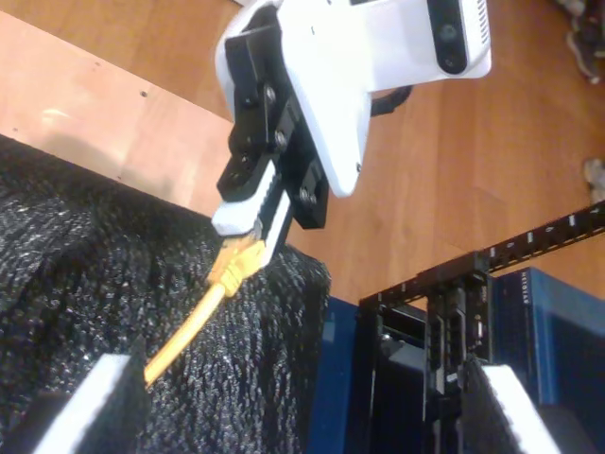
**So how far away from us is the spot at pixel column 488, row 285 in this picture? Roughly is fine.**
roughly 58 cm

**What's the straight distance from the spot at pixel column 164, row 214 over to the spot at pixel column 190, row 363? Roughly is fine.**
roughly 16 cm

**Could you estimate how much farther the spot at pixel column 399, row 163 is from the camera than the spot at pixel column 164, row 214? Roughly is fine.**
roughly 183 cm

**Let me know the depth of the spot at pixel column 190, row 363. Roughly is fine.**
roughly 57 cm

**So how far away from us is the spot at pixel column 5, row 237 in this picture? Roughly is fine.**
roughly 51 cm

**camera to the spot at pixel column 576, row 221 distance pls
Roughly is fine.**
roughly 53 cm

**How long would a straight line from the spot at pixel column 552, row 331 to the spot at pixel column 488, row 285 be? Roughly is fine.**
roughly 7 cm

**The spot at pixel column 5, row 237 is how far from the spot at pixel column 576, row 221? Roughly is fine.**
roughly 51 cm

